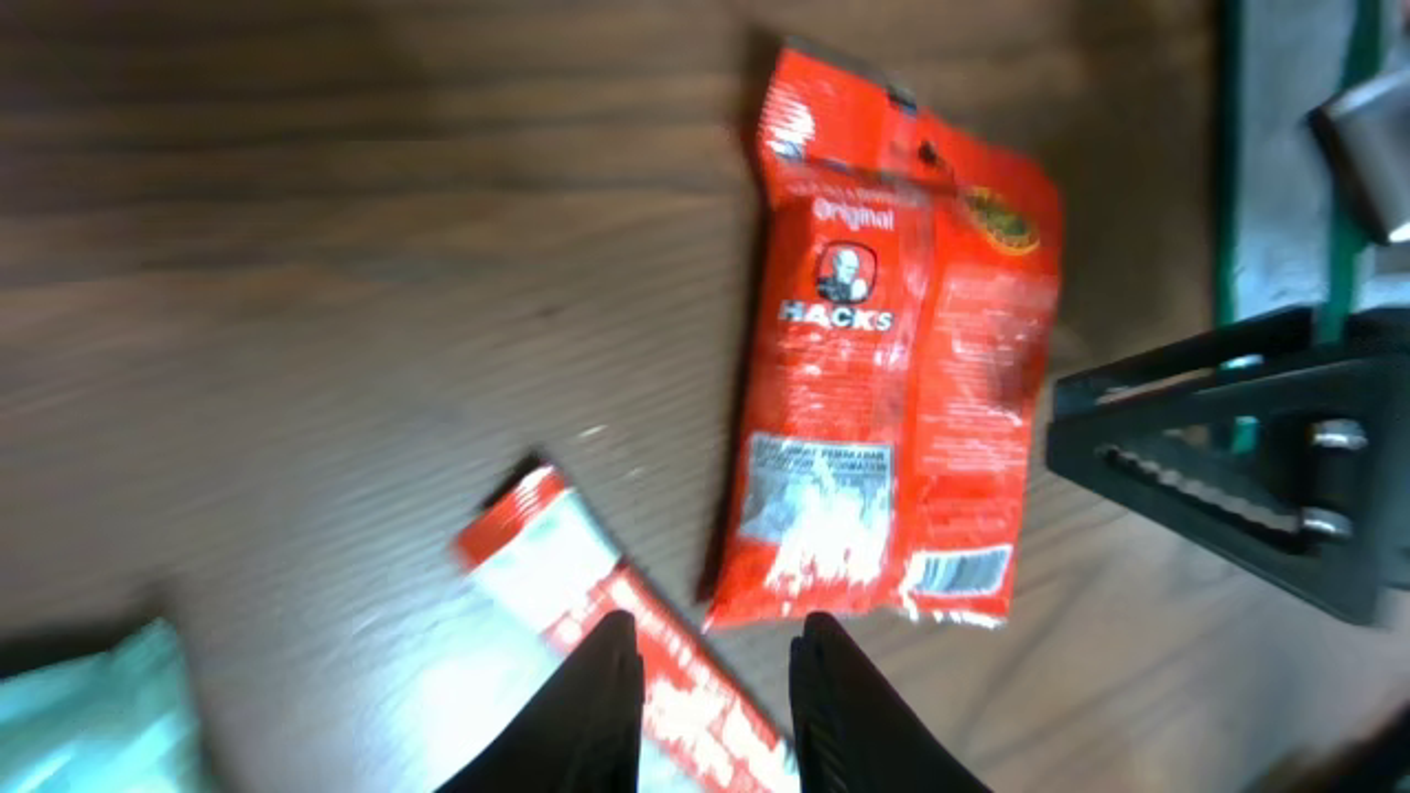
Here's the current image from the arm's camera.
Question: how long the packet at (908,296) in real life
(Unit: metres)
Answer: about 0.153 meters

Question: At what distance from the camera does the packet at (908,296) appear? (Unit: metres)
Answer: about 0.203 meters

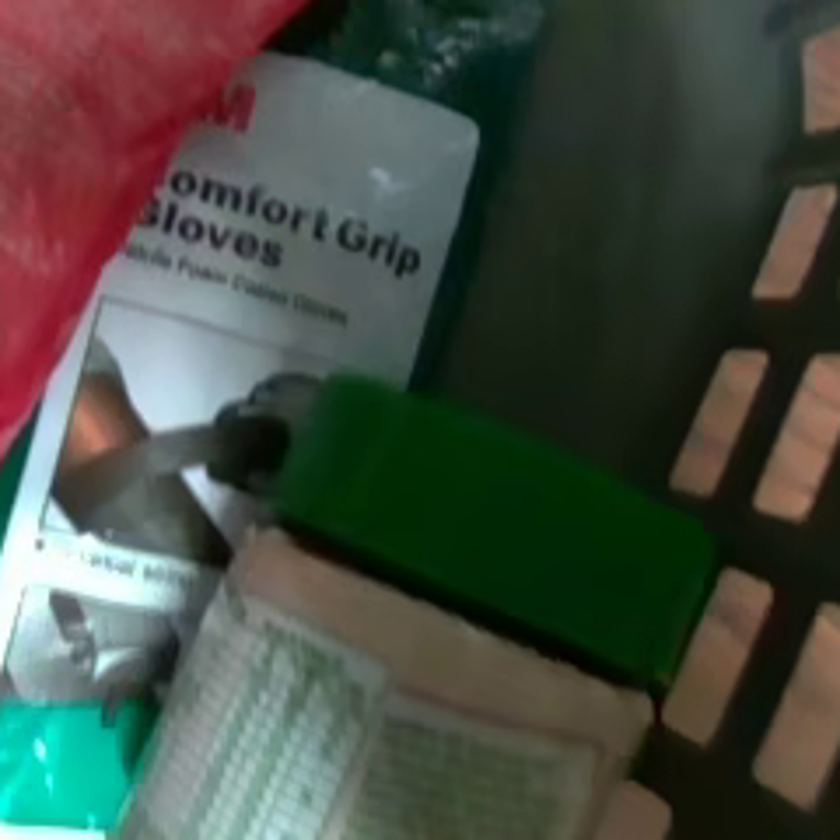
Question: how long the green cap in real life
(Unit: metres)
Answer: about 0.064 meters

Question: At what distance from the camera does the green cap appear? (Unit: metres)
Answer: about 0.151 meters

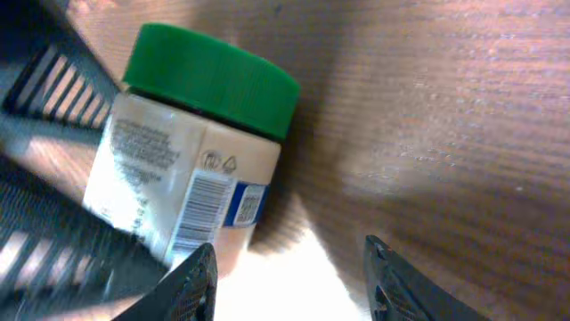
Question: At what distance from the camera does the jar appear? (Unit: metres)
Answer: about 0.090 meters

